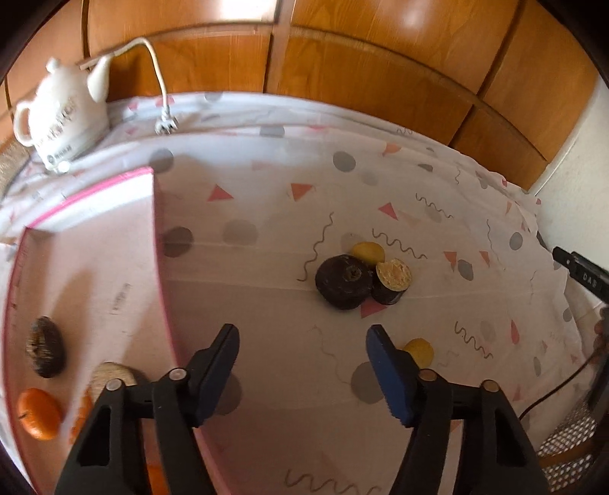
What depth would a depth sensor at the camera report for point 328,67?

27.2 centimeters

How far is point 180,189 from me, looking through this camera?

20.1 centimeters

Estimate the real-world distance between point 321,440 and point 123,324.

15.5 centimeters

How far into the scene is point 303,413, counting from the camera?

12.6 centimeters

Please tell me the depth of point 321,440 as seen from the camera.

11.8 centimeters

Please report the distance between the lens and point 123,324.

12.5 centimeters

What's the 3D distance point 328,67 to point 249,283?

35.5 centimeters

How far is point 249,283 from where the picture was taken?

16.8 centimeters

